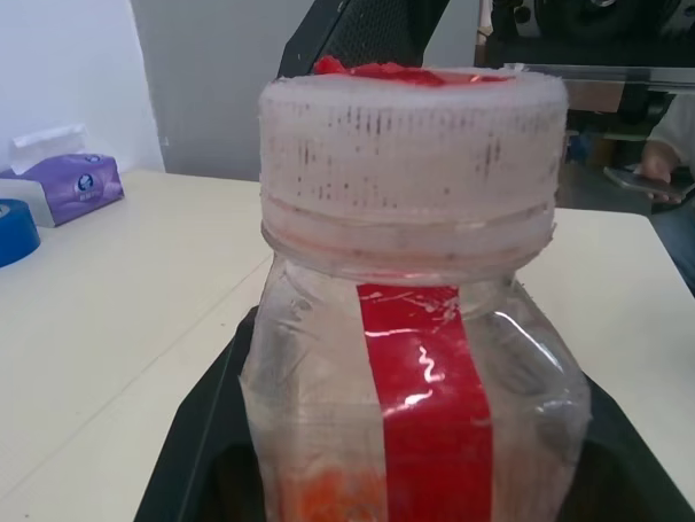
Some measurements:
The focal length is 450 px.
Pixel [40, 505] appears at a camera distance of 0.22 m.
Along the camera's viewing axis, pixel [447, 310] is 0.06 m out.
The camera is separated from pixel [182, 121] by 0.77 m.
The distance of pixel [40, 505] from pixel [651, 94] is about 0.31 m.
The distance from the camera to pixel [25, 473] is 0.24 m.
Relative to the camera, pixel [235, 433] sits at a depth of 0.06 m.
